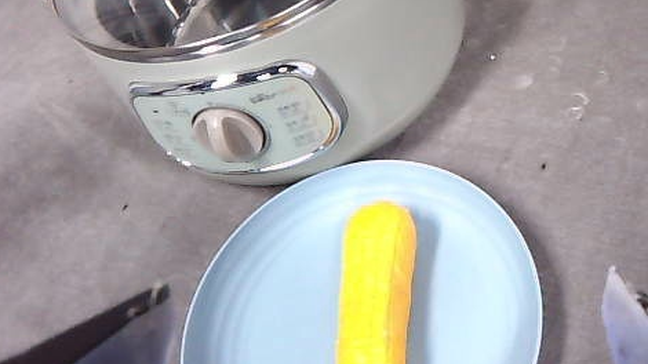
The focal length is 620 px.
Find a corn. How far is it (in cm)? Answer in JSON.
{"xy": [374, 321], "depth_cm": 31.4}
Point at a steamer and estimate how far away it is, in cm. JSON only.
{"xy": [397, 32], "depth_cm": 35.2}
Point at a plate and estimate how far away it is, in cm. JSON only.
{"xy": [479, 308], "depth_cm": 33.7}
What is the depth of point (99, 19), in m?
0.382
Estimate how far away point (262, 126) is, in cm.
35.2
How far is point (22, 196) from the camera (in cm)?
49.1
